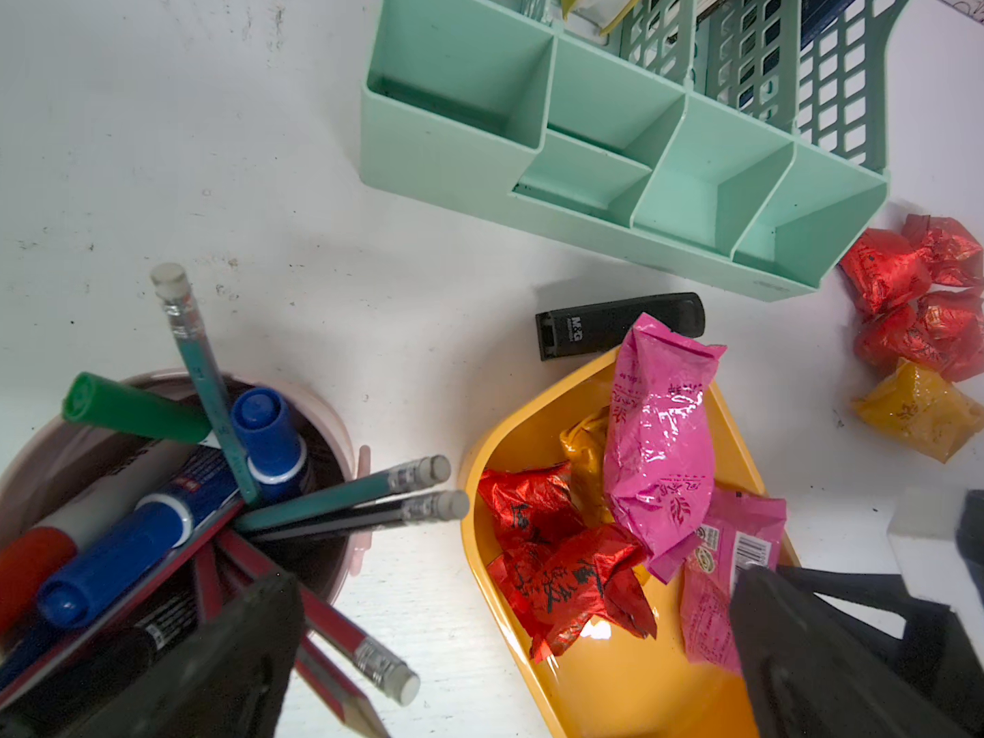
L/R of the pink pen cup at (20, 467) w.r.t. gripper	Left
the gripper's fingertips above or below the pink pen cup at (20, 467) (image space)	Below
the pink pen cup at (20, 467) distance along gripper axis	34 mm
